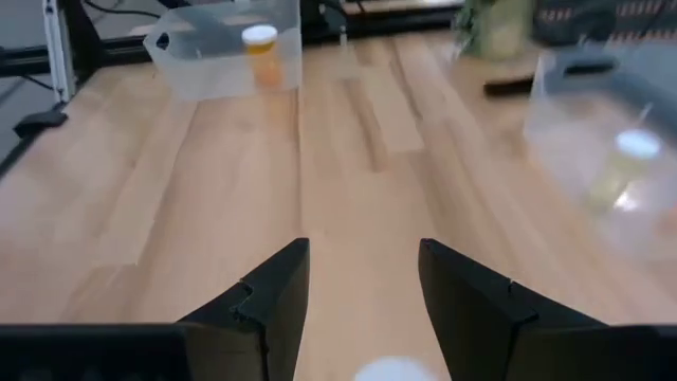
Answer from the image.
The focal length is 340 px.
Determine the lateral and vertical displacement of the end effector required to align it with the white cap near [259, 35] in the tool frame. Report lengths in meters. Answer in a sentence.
The move is 0.109 metres to the left and 0.090 metres up.

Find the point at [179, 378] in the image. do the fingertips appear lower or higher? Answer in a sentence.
In the image, the fingertips appear higher than the point at [179, 378].

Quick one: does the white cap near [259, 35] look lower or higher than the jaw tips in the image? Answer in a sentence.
In the image, the white cap near [259, 35] appears higher than the jaw tips.

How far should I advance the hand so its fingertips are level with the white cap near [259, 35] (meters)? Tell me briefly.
Around 0.377 metres forward.

